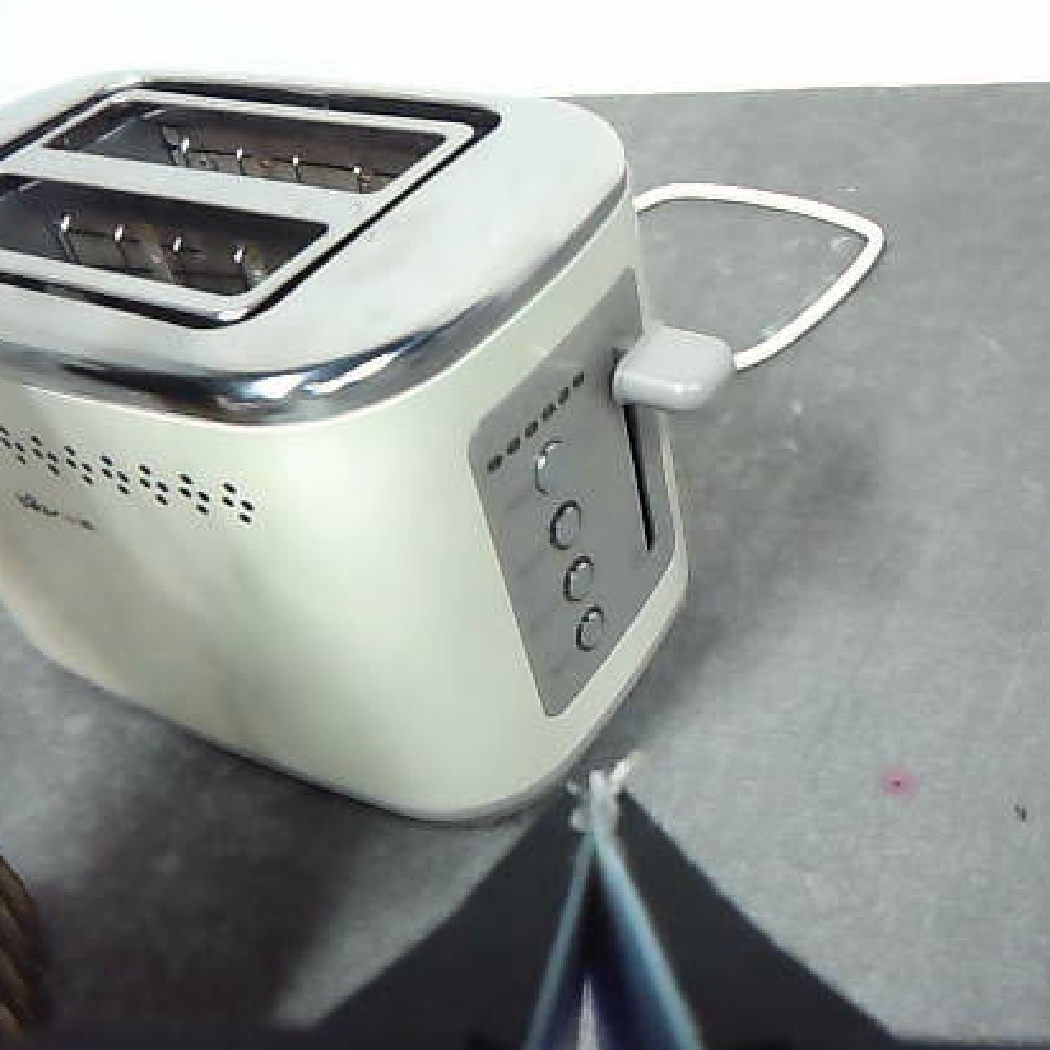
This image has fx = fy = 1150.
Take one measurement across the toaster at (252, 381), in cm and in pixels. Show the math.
Real size ≈ 21.3 cm
Opposite edges: (228, 748), (272, 81)
Apparent size = √((272 − 228)² + (748 − 81)²) = 668 px
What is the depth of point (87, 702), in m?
0.435
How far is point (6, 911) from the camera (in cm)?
33.1
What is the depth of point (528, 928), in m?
0.095
